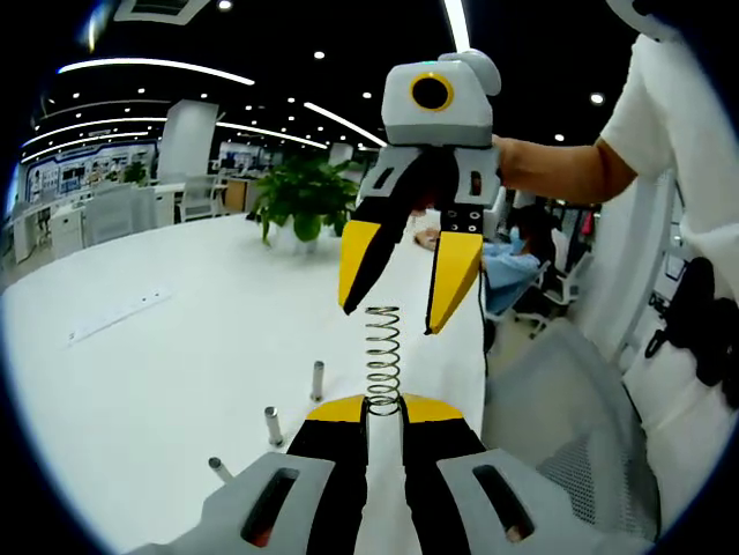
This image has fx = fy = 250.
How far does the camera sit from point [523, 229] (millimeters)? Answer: 1007
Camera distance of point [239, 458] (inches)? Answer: 6.6
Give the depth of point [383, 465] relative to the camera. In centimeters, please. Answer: 20.6
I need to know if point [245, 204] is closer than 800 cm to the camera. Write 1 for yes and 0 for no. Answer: 1
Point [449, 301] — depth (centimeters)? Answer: 10.0
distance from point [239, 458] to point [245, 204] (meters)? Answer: 4.607
